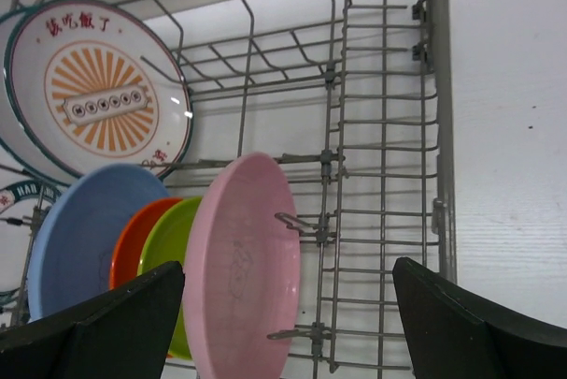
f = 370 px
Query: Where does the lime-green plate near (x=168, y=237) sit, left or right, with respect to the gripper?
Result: left
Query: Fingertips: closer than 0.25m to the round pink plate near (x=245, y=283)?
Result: yes
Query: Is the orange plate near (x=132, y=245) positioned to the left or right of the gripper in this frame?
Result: left
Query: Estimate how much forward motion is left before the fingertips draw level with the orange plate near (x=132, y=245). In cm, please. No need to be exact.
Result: 9cm
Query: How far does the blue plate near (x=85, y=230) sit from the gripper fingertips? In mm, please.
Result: 210mm
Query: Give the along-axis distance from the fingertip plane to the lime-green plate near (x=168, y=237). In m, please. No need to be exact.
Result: 0.10m
